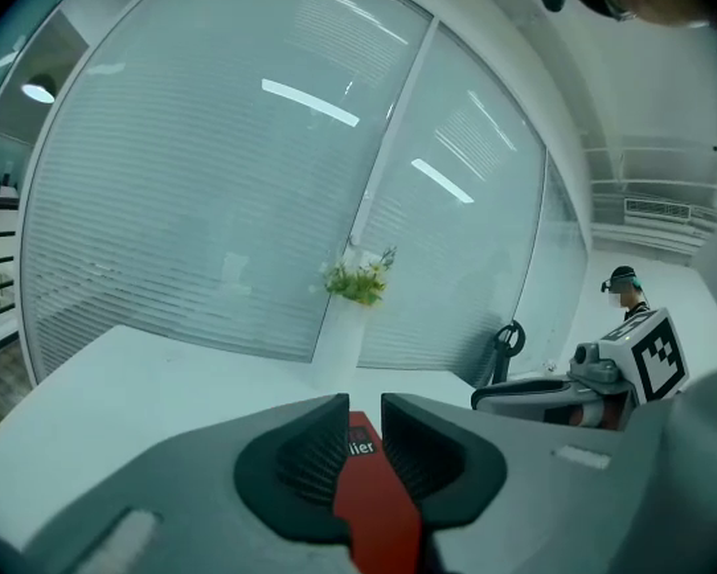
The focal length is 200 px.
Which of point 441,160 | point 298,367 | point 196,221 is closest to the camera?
point 196,221

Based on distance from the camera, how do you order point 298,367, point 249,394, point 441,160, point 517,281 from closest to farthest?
point 249,394 < point 298,367 < point 441,160 < point 517,281

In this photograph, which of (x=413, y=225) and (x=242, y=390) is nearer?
(x=242, y=390)

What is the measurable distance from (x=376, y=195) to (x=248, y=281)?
0.43 m

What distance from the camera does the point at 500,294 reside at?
902 mm

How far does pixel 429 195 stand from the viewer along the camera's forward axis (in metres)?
0.63

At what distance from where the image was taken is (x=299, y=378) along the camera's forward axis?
18.29 inches

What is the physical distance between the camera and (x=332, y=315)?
18.97 inches

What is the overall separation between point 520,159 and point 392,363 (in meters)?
1.24

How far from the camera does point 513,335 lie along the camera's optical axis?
36.19 inches

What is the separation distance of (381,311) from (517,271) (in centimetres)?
87.0

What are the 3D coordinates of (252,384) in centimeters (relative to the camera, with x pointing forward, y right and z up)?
(37.9, -23.5, -21.2)

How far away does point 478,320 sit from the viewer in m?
0.87

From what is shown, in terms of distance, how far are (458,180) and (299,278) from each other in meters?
0.67

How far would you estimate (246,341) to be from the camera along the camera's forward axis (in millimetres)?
492

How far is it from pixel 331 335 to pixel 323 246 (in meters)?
0.24

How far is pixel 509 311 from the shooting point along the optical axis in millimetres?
976

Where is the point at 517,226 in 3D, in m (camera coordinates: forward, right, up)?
(0.865, 0.830, 0.327)

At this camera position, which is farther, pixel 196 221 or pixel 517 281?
pixel 517 281

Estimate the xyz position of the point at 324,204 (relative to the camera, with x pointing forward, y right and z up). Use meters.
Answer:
(0.515, -0.090, 0.223)

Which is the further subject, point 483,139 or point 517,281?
point 517,281

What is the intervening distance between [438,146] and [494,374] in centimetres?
93.1

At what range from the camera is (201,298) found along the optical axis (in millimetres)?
429
